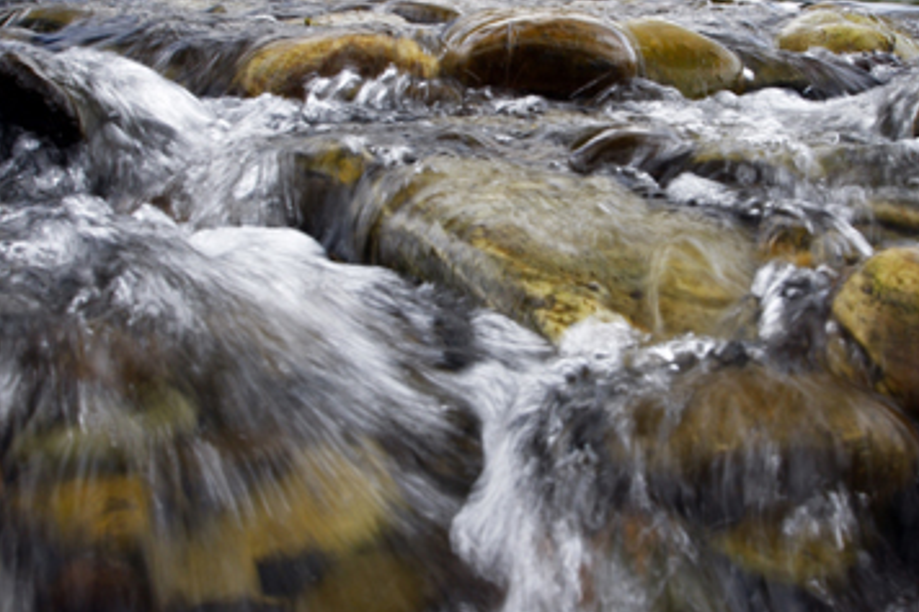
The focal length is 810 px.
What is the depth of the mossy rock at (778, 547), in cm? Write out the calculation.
Opposite edges: (713, 545), (854, 518)
True size ≈ 27.3 cm
Size in the image = √((854 − 713)² + (545 − 518)²) = 144 px
Depth = focal length × true size / size in the image = 810 × 27.3 / 144 = 153.6 cm
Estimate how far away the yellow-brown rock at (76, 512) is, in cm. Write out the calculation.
Opposite edges: (17, 505), (151, 505)
True size ≈ 23.1 cm
Size in the image = 151 − 17 = 134 px
Depth = focal length × true size / size in the image = 810 × 23.1 / 134 = 139.6 cm
